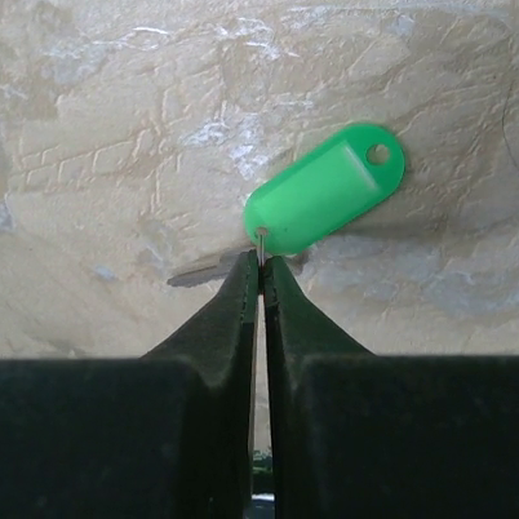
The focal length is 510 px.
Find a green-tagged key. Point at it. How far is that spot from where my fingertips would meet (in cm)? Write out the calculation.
Where the fingertips would meet: at (265, 269), depth ≈ 15.0 cm
Green-tagged key: at (351, 171), depth ≈ 13.6 cm
Ahead = object depth - fingertip depth = 13.6 - 15.0 = -1.4 cm
Right of the fingertips ≈ 2.3 cm
Down from the fingertips ≈ -2.8 cm
Total distance = √(ahead² + right² + down²) = √((-1.4)² + 2.3² + (-2.8)²) = 3.9 cm
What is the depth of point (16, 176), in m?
0.182
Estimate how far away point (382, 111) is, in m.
0.130
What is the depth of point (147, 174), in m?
0.164
